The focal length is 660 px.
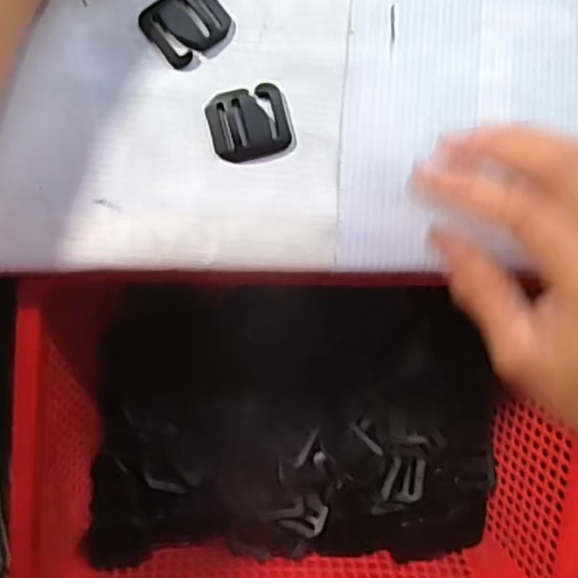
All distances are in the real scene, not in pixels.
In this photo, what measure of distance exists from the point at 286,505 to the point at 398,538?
7.5cm

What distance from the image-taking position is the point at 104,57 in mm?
272

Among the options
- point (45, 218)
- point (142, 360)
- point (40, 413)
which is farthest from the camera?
point (142, 360)

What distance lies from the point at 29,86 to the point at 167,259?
0.096 metres

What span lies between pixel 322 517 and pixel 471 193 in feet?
0.851

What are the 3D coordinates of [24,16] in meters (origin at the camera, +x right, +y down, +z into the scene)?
(-0.104, -0.107, 0.240)

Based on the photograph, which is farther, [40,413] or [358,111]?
[40,413]

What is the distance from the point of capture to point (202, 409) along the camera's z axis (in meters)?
0.424

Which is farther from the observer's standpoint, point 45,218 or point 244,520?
point 244,520

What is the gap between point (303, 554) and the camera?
1.450 feet

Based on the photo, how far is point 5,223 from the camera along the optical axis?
275 millimetres

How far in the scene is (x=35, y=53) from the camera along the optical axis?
0.267 m

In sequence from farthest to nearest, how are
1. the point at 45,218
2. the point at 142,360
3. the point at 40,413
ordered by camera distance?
1. the point at 142,360
2. the point at 40,413
3. the point at 45,218

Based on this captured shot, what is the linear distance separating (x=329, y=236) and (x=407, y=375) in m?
0.172

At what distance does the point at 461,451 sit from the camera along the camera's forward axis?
443 mm

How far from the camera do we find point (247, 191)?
285 millimetres

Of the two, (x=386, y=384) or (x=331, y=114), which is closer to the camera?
(x=331, y=114)

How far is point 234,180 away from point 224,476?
0.212 meters

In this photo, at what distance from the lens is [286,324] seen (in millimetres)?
424

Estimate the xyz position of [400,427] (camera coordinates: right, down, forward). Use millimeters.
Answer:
(69, 82, 434)

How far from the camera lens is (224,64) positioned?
0.282m

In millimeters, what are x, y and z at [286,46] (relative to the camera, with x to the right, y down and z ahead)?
(-1, -112, 286)

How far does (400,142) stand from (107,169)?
0.132 metres
